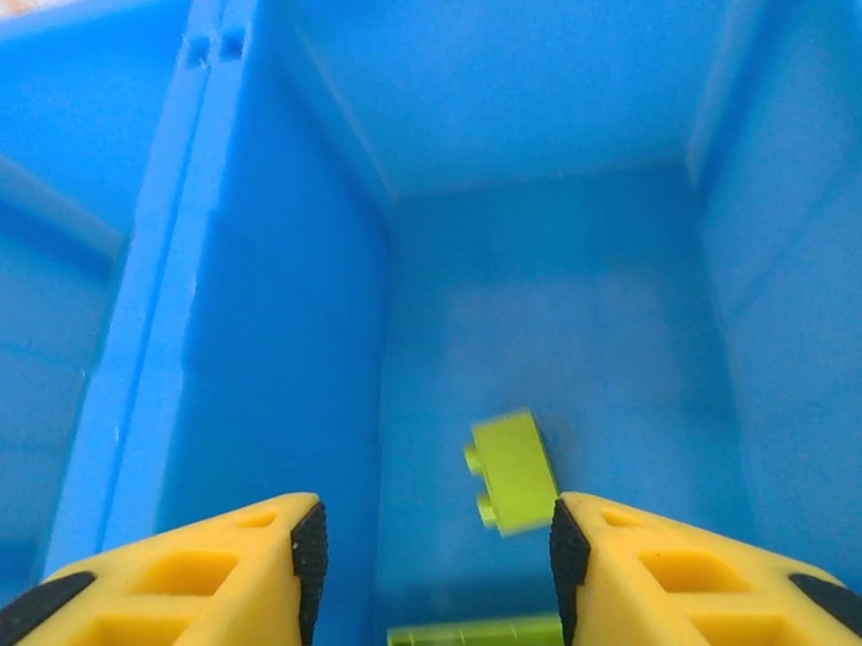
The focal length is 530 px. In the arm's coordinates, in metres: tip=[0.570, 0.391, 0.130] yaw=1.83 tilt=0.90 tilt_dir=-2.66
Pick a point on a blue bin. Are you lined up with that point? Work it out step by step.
Blue bin: at (318, 236)
Spot straight below the gripper: (499, 527)
Error right in the picture ≈ -0.047 m
Error up in the picture ≈ 0.085 m
Picture right, in the arm's axes = (cos(yaw), sin(yaw)) = (cos(1.83), sin(1.83)) = (-0.256, 0.967)
Picture up, in the arm's axes = (-sin(yaw), cos(yaw)) = (-0.967, -0.256)
Move = error right * picture right + error up * picture up = -0.047 * (-0.256, 0.967) + 0.085 * (-0.967, -0.256) = (-0.070, -0.067) m
New position = tip + move = (0.570, 0.391) + (-0.070, -0.067) = (0.500, 0.324) m
Length of the move = sqrt((-0.070)^2 + (-0.067)^2) = 0.097 m
Lined up (within 0.02 m)? 0.097 >= 0.02, so no
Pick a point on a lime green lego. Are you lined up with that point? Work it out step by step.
Lime green lego: at (507, 451)
Spot straight below the gripper: (499, 527)
Error right in the picture ≈ 0.004 m
Error up in the picture ≈ 0.022 m
Picture right, in the arm's axes = (cos(yaw), sin(yaw)) = (cos(1.83), sin(1.83)) = (-0.256, 0.967)
Picture up, in the arm's axes = (-sin(yaw), cos(yaw)) = (-0.967, -0.256)
Move = error right * picture right + error up * picture up = 0.004 * (-0.256, 0.967) + 0.022 * (-0.967, -0.256) = (-0.022, -0.002) m
New position = tip + move = (0.570, 0.391) + (-0.022, -0.002) = (0.548, 0.389) m
Length of the move = sqrt((-0.022)^2 + (-0.002)^2) = 0.022 m
Lined up (within 0.02 m)? 0.022 >= 0.02, so no
